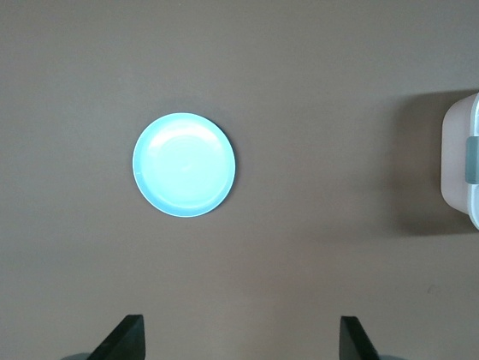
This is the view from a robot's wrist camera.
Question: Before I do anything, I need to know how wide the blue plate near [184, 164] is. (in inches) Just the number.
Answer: 7.2

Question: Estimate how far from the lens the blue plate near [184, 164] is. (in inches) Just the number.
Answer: 23.6

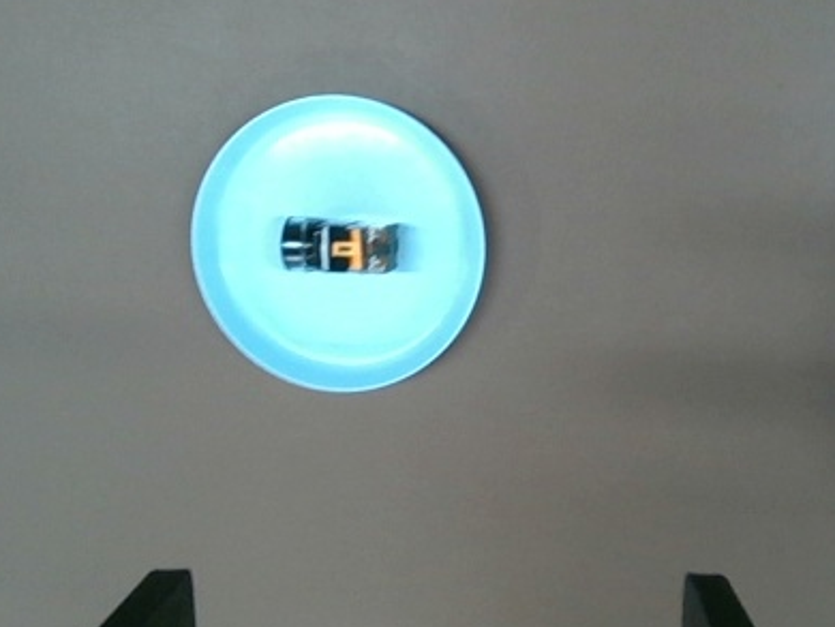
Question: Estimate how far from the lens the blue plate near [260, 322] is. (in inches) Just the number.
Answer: 21.2

